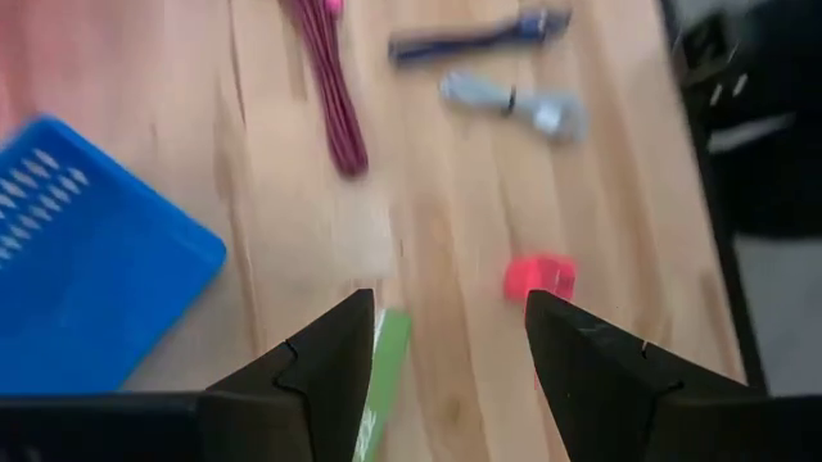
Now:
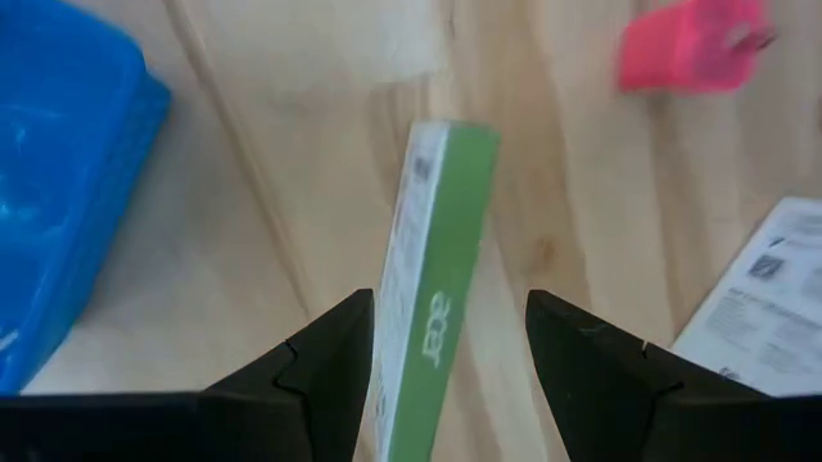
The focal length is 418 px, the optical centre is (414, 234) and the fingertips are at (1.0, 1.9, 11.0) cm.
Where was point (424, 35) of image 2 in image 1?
[383, 250]
